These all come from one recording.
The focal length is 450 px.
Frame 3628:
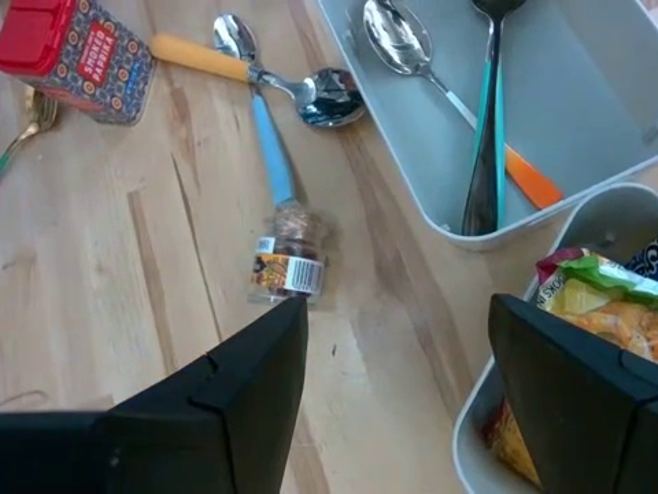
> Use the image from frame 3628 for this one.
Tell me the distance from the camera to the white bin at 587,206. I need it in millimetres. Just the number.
169
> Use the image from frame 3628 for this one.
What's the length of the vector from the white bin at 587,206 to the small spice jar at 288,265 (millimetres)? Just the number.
150
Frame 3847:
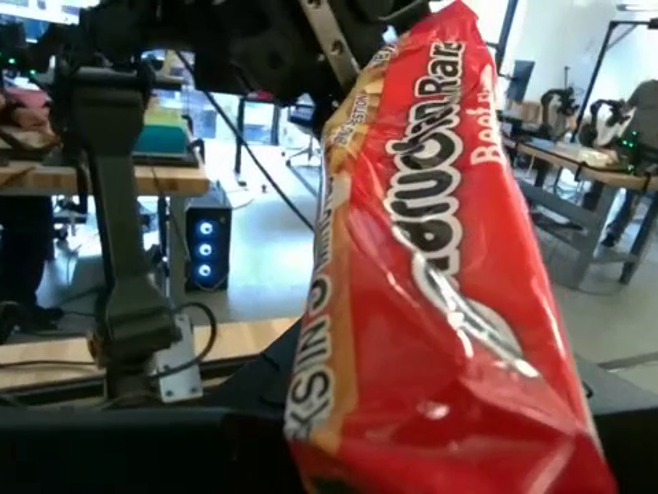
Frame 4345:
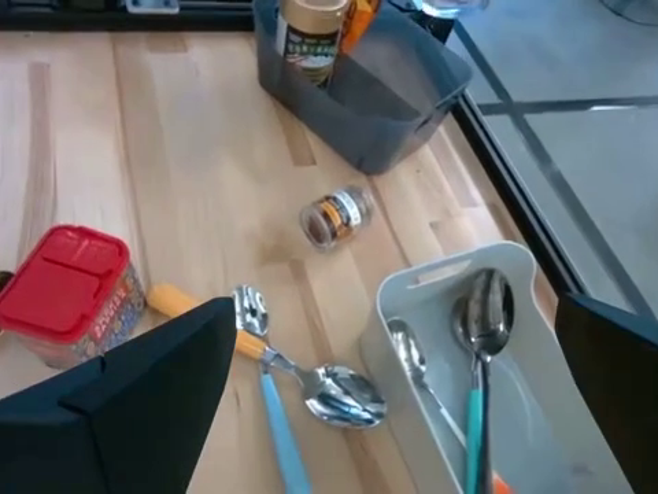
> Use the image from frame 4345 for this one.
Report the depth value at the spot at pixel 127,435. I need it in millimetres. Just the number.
68
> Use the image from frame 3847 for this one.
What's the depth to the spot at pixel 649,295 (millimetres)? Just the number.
3048
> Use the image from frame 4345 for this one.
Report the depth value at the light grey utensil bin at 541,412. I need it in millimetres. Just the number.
346
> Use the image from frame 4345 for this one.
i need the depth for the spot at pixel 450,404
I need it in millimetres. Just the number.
337
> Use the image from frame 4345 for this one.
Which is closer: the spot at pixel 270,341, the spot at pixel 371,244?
spot at pixel 270,341
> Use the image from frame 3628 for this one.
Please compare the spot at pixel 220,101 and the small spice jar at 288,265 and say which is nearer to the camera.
small spice jar at 288,265
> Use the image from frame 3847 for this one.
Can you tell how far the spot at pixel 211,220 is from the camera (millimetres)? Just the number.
2427
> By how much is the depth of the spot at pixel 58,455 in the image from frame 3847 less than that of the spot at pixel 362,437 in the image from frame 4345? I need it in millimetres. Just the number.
283
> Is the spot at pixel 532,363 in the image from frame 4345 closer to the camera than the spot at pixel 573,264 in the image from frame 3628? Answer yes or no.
no
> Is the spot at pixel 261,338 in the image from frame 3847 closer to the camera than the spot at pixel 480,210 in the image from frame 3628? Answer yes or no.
no
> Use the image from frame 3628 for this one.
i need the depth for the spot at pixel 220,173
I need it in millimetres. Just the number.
321
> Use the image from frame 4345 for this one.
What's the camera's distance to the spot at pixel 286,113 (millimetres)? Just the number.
467
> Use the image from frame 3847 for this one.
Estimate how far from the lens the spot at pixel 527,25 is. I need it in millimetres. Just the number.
4073
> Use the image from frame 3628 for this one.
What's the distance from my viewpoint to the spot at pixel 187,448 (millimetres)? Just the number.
51
